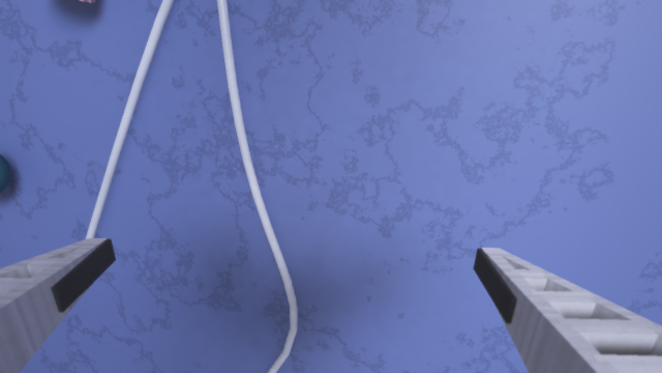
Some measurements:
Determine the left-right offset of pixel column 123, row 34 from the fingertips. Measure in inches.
left: 5in
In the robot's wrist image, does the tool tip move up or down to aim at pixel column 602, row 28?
up
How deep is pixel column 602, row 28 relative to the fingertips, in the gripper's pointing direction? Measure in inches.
around 5in
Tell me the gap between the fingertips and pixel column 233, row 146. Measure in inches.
around 7in
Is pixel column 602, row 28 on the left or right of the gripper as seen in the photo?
right
